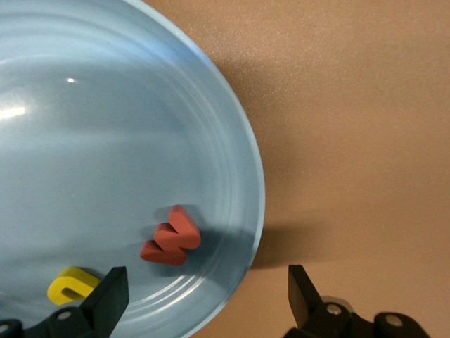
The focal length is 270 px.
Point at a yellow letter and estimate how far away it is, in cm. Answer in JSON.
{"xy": [71, 284], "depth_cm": 15.3}
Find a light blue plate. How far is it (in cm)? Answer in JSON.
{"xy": [105, 127], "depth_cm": 13.5}
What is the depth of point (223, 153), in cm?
13.6
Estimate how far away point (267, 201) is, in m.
0.16
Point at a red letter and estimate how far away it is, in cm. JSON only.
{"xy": [171, 246], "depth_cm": 15.0}
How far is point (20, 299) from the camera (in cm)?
16.0
